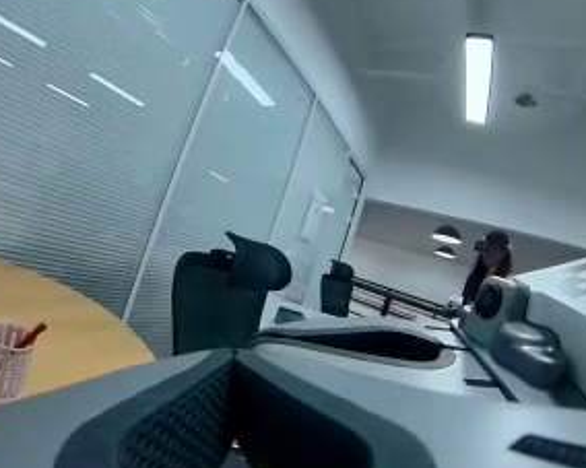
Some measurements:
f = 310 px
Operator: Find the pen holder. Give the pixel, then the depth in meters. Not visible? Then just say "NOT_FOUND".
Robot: 3,359, 0.32 meters
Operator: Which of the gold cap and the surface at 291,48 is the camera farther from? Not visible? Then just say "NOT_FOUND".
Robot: NOT_FOUND
